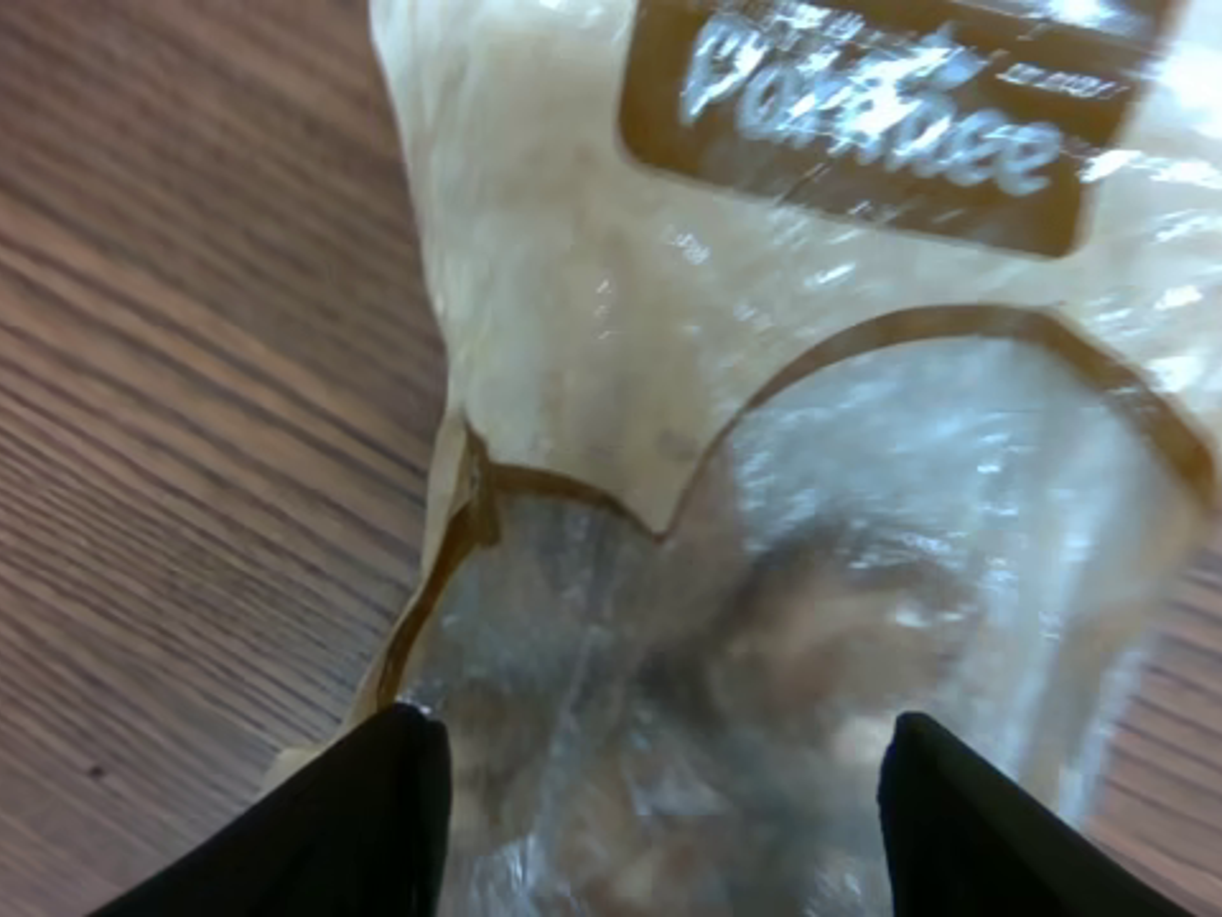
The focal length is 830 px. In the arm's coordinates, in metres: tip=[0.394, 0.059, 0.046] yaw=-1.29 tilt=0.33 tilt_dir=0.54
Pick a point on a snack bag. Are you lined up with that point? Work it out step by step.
Snack bag: at (902, 268)
Where the gripper would land: (674, 614)
Offset right in the image: about 0.037 m
Offset up in the image: about 0.059 m
Image right, in the arm's axes = (cos(yaw), sin(yaw)) = (cos(-1.29), sin(-1.29)) = (0.277, -0.961)
Image up, in the arm's axes = (-sin(yaw), cos(yaw)) = (0.961, 0.277)
Move = offset right * image right + offset up * image up = 0.037 * (0.277, -0.961) + 0.059 * (0.961, 0.277) = (0.067, -0.019) m
New position = tip + move = (0.394, 0.059) + (0.067, -0.019) = (0.461, 0.040) m
Length of the move = sqrt(0.067^2 + (-0.019)^2) = 0.070 m
Lined up (within 0.02 m)? 0.070 >= 0.02, so no
